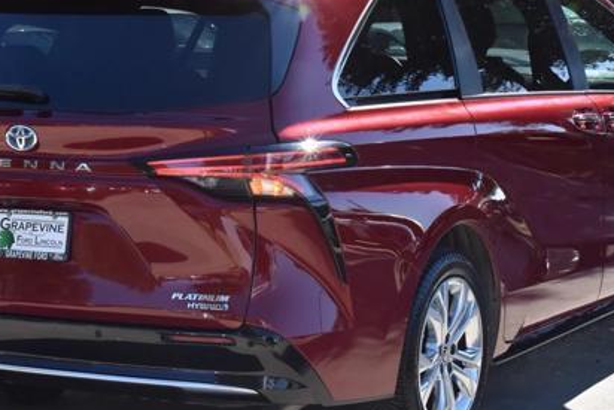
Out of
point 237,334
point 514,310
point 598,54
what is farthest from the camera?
point 598,54

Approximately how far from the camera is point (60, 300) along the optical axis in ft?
16.3

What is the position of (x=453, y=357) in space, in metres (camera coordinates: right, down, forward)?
(0.54, 0.56, 5.62)

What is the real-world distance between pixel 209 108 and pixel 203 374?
0.84 meters

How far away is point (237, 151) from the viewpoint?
4782 millimetres

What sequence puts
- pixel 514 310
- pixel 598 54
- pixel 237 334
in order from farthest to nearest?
pixel 598 54
pixel 514 310
pixel 237 334

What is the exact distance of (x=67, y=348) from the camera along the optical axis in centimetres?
496

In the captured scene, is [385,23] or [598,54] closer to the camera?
[385,23]

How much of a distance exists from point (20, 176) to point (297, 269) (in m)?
0.96

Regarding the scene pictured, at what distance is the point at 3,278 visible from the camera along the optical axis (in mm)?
5027

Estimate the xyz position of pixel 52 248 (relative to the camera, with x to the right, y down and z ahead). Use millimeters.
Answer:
(-823, 140, 4963)

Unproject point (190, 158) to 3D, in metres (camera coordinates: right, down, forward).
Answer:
(-0.37, -0.14, 4.80)

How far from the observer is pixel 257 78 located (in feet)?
16.1

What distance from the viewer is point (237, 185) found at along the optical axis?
188 inches

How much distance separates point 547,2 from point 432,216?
173 centimetres

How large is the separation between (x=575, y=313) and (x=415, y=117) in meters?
1.64

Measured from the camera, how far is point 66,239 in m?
4.95

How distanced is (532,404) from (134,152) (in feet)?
7.63

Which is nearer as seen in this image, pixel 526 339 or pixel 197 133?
pixel 197 133

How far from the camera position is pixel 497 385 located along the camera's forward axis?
6.68 metres

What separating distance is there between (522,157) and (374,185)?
111cm

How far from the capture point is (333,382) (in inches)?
194
